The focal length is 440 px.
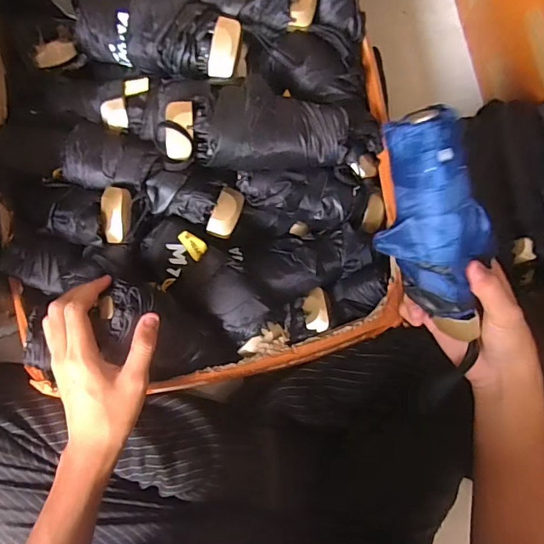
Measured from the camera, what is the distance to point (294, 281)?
0.47 metres

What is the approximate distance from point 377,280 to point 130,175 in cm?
26.8

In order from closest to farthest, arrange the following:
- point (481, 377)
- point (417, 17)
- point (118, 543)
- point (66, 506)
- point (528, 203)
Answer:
point (66, 506), point (481, 377), point (118, 543), point (528, 203), point (417, 17)

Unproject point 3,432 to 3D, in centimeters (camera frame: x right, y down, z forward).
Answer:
(-28.4, 16.9, 43.7)

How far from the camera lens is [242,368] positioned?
436 mm

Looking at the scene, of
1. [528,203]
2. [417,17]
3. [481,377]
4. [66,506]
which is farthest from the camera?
[417,17]

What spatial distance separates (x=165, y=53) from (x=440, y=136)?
0.981 ft

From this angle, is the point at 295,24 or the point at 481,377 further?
the point at 295,24

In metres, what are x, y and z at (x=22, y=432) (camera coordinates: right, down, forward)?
(-0.266, 0.171, 0.441)

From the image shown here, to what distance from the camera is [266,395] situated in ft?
1.72

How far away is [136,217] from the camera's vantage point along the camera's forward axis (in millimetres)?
425

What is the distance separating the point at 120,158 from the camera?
434mm

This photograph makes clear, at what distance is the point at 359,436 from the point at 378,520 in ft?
0.31

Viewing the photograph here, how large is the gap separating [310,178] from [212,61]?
14.9 cm

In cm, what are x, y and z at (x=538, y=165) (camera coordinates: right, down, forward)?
(29.7, -11.6, 53.0)

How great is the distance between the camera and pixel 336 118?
44.9 cm

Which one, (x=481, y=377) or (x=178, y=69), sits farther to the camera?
(x=178, y=69)

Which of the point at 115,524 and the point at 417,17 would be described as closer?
the point at 115,524

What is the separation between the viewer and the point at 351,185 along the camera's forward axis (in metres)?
0.49

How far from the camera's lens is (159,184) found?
1.415ft

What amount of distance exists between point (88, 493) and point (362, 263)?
34.3 cm

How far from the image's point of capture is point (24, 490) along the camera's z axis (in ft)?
1.44

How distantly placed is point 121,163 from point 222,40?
0.514ft
